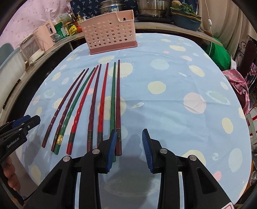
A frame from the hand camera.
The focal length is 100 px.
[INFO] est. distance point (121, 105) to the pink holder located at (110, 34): 26.2 cm
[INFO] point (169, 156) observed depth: 6.8 cm
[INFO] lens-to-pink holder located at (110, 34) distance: 26.4 cm
